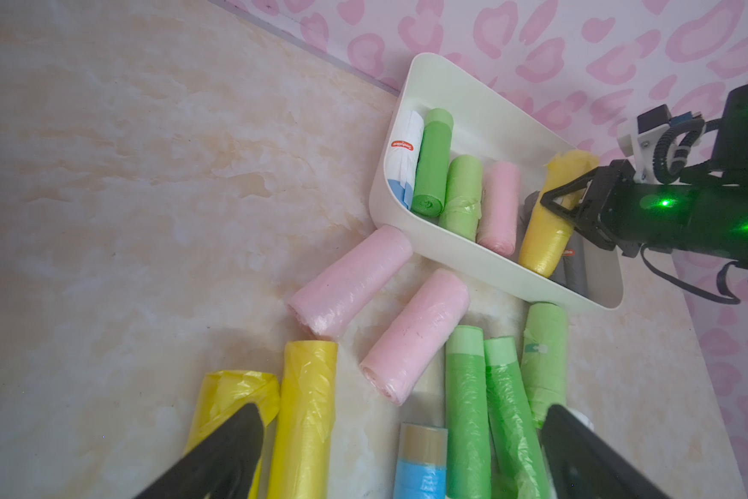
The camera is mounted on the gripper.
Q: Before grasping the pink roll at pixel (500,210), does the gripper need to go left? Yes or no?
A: no
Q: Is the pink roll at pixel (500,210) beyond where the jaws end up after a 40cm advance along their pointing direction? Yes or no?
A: no
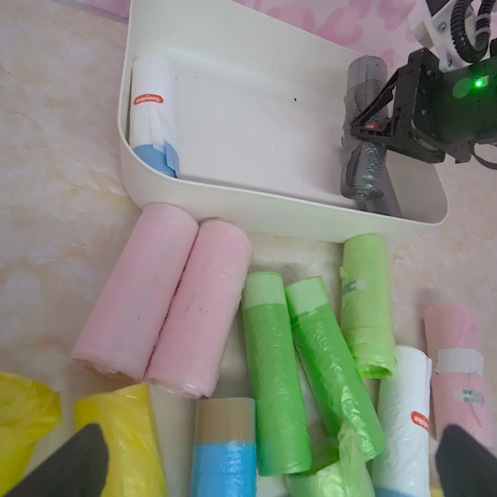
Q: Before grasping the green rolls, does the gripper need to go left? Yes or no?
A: no
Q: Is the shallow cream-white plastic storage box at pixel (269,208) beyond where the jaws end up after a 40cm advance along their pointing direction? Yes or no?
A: no
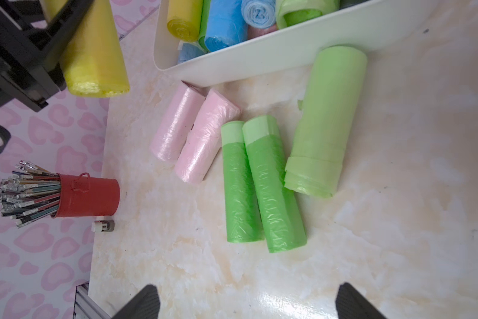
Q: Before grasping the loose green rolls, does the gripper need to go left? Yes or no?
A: no
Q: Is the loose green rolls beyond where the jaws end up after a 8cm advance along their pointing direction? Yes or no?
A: yes
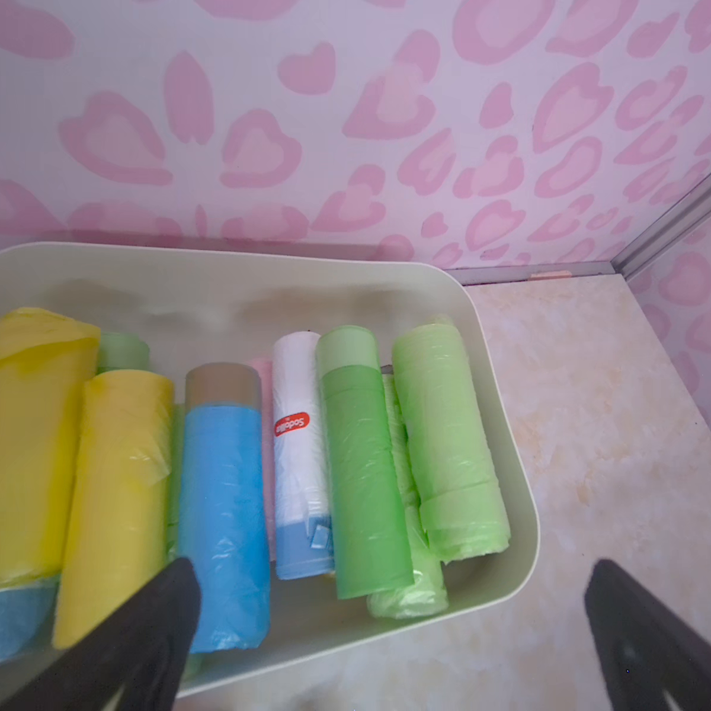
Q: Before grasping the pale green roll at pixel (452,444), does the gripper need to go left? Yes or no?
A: no
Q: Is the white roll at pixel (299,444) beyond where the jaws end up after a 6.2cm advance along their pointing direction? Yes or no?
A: yes
